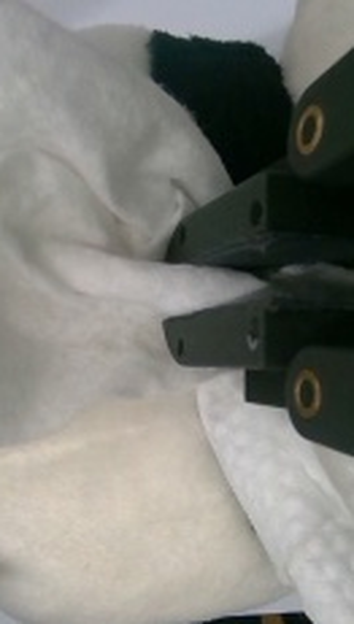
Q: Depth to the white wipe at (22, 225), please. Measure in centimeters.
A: 9.7 cm
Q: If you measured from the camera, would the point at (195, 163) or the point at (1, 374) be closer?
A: The point at (1, 374)
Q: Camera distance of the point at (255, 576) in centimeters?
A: 14.0 cm
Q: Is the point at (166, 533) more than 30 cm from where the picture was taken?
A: No
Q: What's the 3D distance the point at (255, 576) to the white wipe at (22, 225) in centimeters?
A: 10.0 cm
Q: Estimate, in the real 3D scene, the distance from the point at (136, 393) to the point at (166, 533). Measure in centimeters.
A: 3.4 cm
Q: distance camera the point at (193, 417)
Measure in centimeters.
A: 12.1 cm
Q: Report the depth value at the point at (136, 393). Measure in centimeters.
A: 11.3 cm
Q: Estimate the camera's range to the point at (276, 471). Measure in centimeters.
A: 10.2 cm
